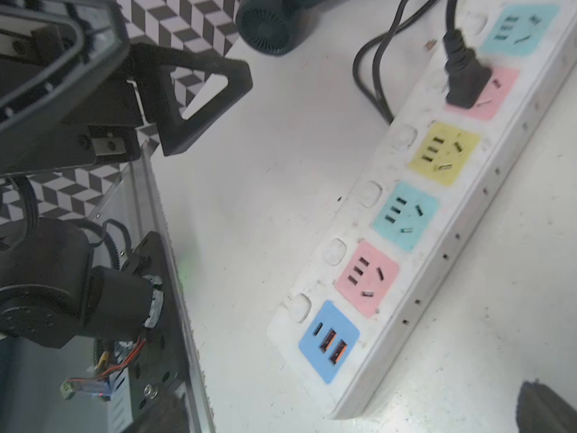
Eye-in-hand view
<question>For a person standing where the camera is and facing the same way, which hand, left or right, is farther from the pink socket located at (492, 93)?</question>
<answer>left</answer>
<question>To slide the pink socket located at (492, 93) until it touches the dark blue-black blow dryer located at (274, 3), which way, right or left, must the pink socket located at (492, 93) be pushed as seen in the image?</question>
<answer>left</answer>
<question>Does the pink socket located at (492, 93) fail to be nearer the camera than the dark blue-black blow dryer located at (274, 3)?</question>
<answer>no</answer>
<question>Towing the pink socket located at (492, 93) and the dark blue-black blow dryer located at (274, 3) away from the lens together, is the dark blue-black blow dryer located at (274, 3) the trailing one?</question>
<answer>no</answer>
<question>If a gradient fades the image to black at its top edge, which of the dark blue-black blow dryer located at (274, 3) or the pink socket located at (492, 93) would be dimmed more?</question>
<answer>the dark blue-black blow dryer</answer>
